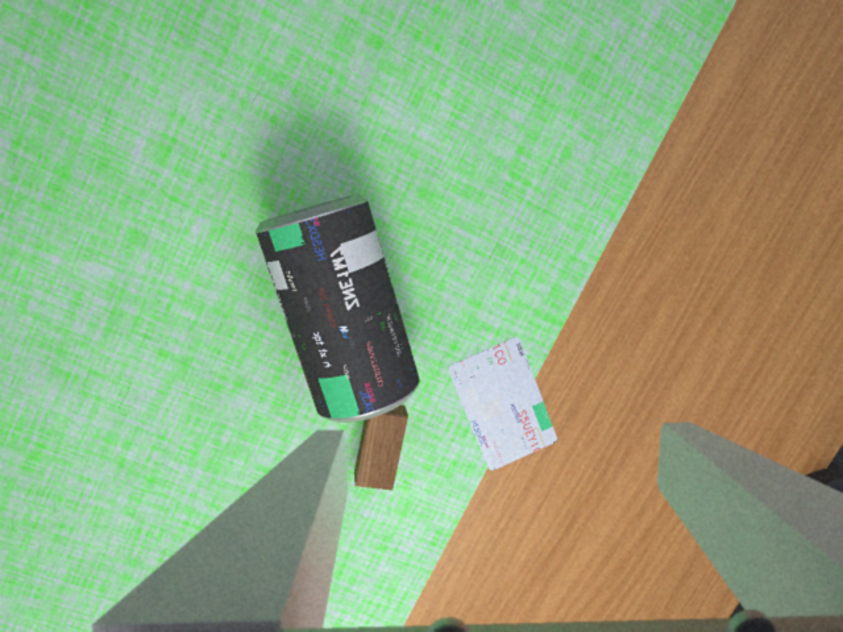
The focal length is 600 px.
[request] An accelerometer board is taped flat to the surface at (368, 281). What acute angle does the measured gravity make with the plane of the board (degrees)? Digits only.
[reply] 53
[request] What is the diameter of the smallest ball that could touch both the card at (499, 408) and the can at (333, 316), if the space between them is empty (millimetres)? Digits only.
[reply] 33
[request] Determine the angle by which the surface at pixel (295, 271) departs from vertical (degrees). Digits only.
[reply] 60
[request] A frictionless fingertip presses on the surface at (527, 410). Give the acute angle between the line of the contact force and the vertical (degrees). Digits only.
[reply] 0
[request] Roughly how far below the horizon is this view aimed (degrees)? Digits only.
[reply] 75
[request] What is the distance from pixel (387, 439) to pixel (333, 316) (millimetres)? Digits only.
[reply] 107
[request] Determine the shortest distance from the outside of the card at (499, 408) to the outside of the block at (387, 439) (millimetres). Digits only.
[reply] 36
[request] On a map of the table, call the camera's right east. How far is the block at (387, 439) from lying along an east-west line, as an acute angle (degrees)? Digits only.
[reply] 78
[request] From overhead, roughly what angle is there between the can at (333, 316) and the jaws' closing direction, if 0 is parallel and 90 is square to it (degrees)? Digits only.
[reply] 76
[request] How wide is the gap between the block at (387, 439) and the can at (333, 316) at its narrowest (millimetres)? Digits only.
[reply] 11
